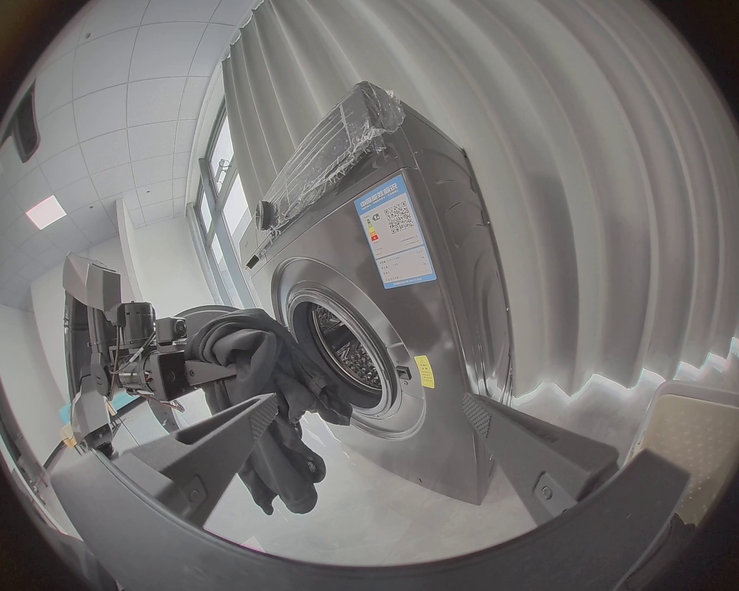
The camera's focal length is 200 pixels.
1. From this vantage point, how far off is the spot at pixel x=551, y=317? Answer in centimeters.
48.7 cm.
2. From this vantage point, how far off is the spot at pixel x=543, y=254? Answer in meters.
0.454 m.
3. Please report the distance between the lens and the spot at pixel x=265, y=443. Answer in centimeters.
16.5 cm.
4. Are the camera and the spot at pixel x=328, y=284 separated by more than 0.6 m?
Nope.
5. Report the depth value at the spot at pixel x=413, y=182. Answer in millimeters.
174 mm.
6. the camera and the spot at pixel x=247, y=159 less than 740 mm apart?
Nope.
